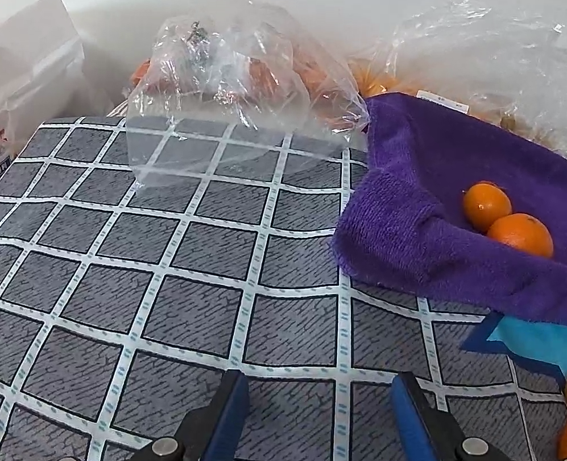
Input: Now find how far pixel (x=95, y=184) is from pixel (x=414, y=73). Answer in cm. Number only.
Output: 33.2
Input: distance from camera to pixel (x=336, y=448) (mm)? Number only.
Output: 99
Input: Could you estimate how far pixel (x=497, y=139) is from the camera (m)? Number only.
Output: 0.286
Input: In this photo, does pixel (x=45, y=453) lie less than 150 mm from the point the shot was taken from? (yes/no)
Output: Yes.
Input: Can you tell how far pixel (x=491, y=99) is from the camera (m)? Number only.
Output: 0.351
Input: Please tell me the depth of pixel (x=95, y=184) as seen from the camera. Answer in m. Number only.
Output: 0.202
